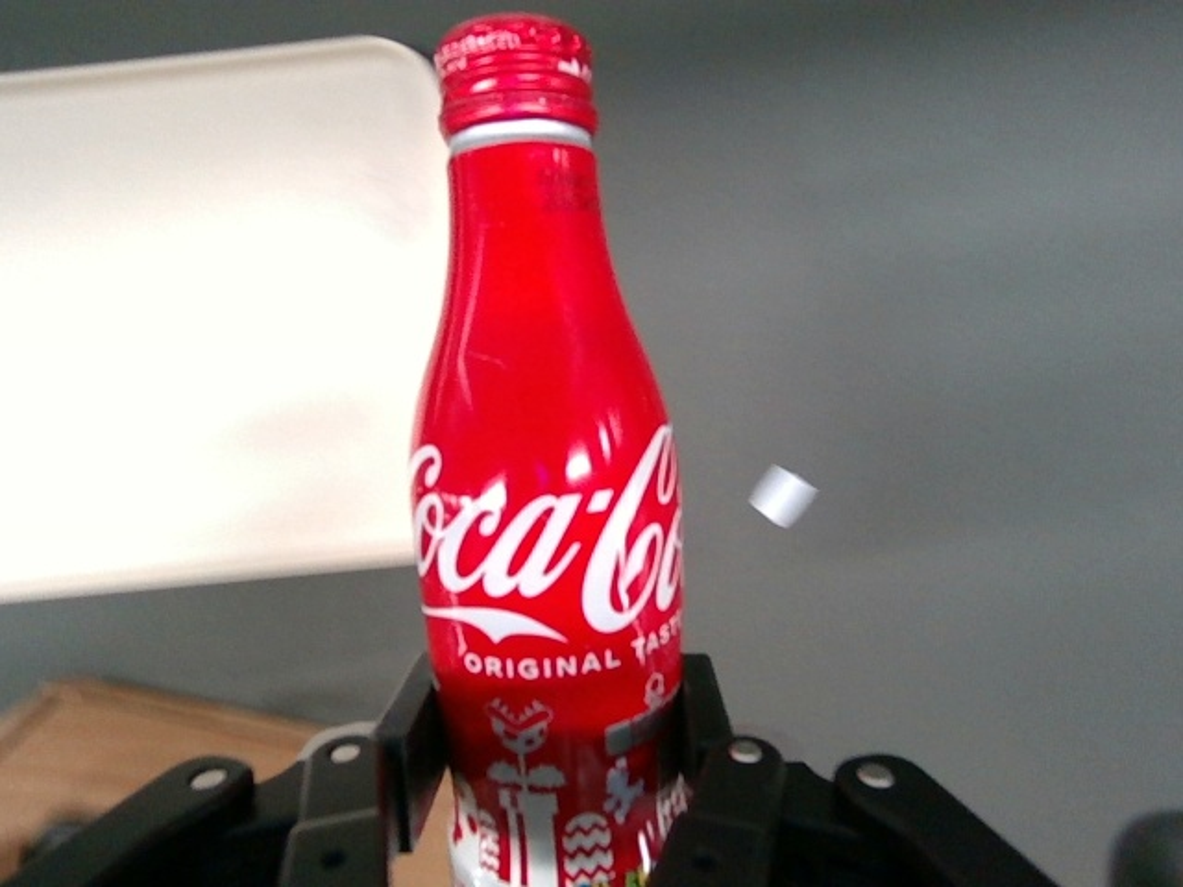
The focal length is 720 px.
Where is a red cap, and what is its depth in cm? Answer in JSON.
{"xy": [514, 58], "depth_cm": 11.4}
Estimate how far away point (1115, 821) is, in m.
0.484
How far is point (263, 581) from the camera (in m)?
0.420
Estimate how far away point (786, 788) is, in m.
0.099
